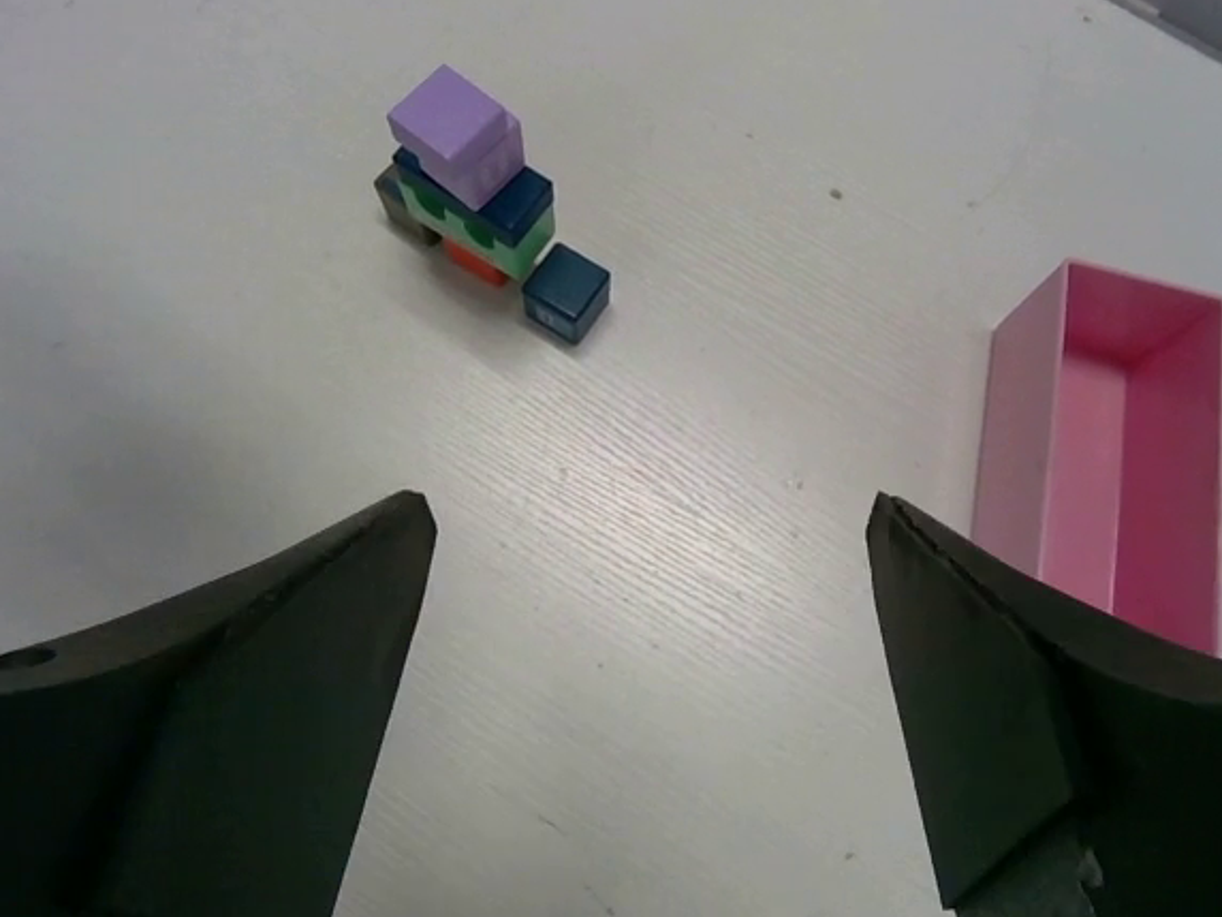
Q: Quick check: is the blue cube located at (567, 287) more than 2cm wide? Write 1 for yes and 0 for no.
A: 1
Q: in this photo, which way does the purple cube located at (462, 137) have to slide to end up at the pink rectangular box located at (1103, 422): right or left?
A: Right.
Q: Quick check: is the purple cube located at (462, 137) less than 2.1cm wide? Write 1 for yes and 0 for no.
A: 0
Q: On the screen, to get to the blue cube located at (567, 287), which vertical direction does the purple cube located at (462, 137) need to take?
A: Down.
Q: Tell me whether the blue cube located at (567, 287) is left or right of the pink rectangular box located at (1103, 422) in the image.
A: Left.
